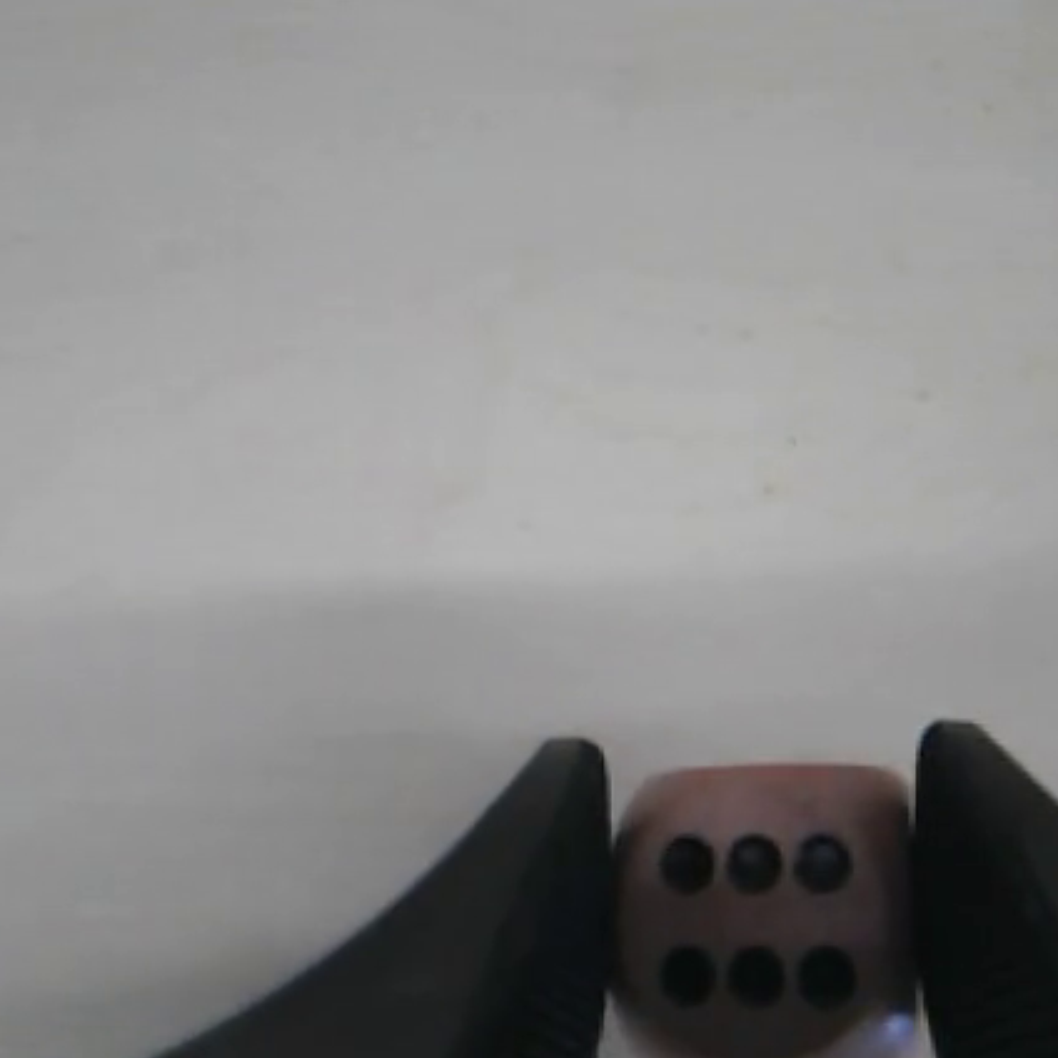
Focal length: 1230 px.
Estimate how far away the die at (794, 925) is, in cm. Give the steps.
Real span ≈ 2.7 cm
Edges: (615, 925), (907, 925)
Span in pixels = 907 - 615 = 292 px
Distance = focal length · real span / span in pixels = 1230 · 2.7 / 292 = 11.4 cm
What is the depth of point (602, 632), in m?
0.204
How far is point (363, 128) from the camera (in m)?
0.200
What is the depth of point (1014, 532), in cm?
22.3
